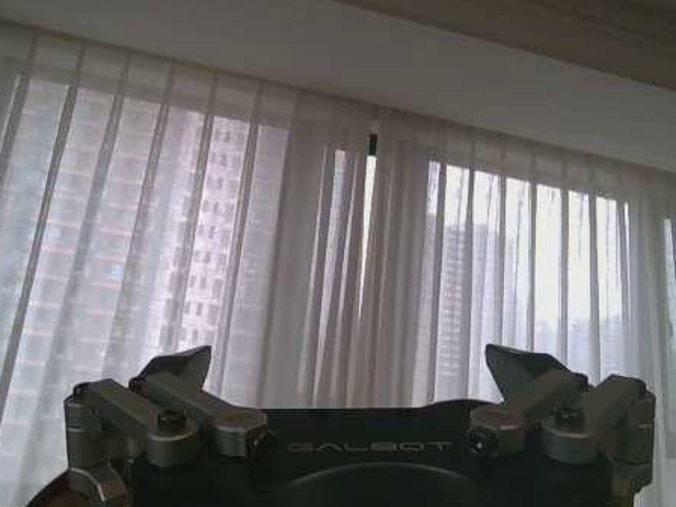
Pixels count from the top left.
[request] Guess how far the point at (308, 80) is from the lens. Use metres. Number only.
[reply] 2.35
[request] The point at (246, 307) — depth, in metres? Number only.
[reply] 2.39
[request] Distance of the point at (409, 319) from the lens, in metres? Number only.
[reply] 2.61
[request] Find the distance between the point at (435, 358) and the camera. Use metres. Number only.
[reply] 2.61
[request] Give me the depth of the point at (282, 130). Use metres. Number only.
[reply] 2.56
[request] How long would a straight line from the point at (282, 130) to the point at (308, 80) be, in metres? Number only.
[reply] 0.29
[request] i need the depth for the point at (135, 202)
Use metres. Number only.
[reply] 2.32
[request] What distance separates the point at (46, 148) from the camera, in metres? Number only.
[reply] 2.26
